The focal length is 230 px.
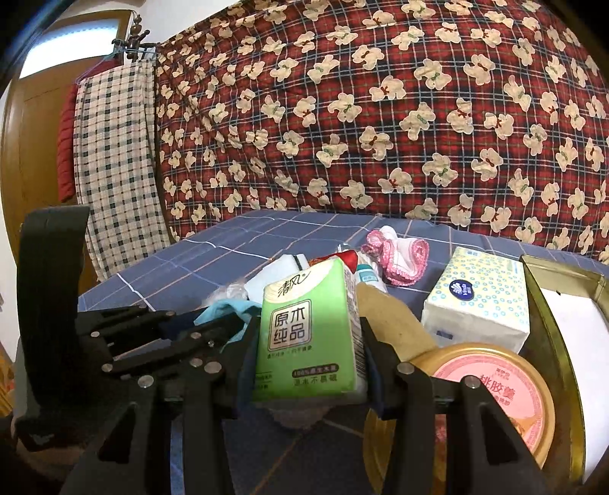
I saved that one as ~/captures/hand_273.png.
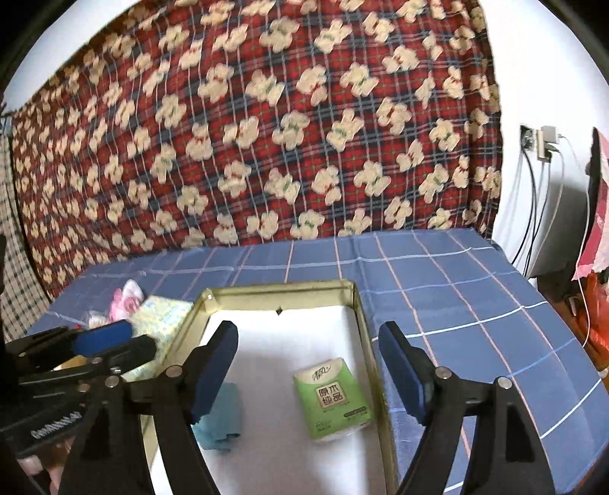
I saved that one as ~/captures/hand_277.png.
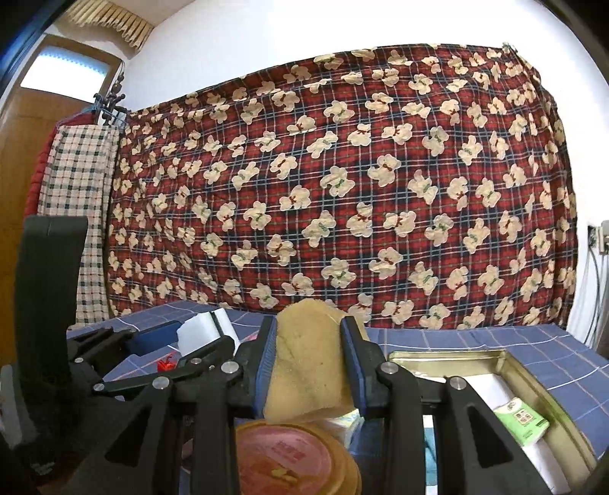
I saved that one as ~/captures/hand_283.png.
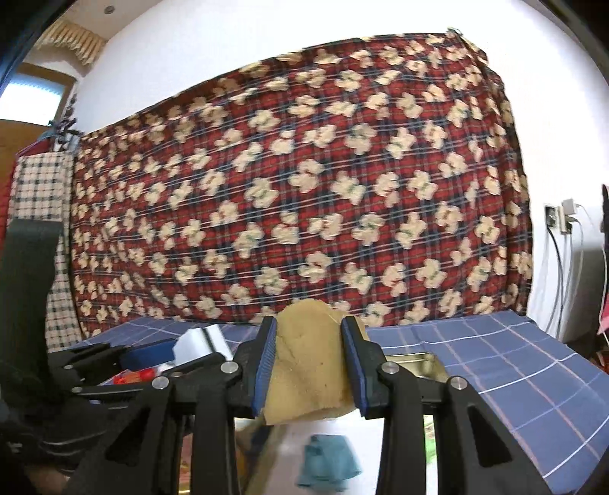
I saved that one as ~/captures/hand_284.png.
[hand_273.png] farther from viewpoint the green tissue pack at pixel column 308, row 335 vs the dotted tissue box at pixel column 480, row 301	dotted tissue box
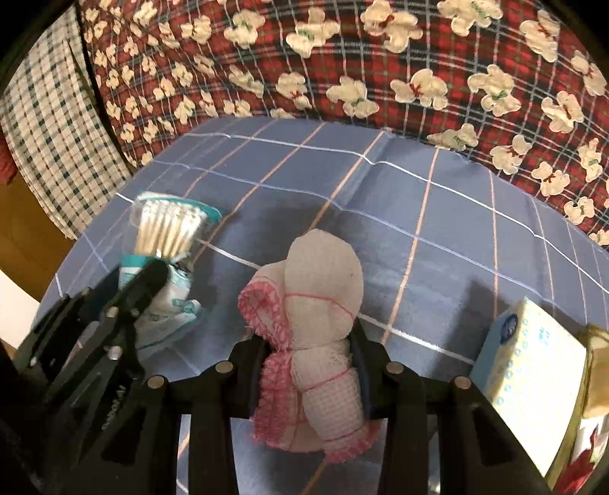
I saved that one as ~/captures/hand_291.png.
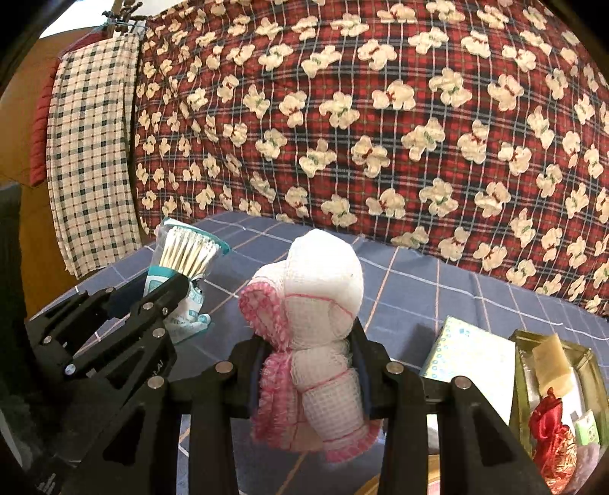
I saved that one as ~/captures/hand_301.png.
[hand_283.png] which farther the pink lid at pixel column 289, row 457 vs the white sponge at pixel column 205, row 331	white sponge
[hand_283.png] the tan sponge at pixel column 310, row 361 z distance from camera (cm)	9.4
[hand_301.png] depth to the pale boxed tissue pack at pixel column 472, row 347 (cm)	16.2
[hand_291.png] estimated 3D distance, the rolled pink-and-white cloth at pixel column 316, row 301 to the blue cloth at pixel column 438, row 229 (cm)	17.0
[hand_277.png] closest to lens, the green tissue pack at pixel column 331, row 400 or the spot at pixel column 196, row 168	green tissue pack at pixel column 331, row 400
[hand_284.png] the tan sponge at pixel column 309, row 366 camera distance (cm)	9.4
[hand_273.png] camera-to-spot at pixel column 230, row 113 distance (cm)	54.6
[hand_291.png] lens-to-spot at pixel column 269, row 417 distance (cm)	7.6
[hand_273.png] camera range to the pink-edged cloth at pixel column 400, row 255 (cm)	25.8
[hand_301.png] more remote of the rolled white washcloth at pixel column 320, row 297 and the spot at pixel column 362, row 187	spot at pixel column 362, row 187
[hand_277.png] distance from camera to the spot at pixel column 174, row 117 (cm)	34.3
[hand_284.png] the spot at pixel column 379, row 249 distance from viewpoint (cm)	51.6
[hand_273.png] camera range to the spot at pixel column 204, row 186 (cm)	75.2
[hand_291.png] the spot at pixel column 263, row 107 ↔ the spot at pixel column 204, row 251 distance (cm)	31.5
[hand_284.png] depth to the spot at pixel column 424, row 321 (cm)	51.9
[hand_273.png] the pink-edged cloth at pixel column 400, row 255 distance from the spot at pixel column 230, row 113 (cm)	60.5
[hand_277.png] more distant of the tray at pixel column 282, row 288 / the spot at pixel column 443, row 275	spot at pixel column 443, row 275
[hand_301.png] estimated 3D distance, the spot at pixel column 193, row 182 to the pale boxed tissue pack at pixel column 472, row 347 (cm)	75.8
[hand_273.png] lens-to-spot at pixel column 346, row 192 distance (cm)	52.2
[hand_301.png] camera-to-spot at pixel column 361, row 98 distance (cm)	32.6
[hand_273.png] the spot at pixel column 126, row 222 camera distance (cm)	74.0
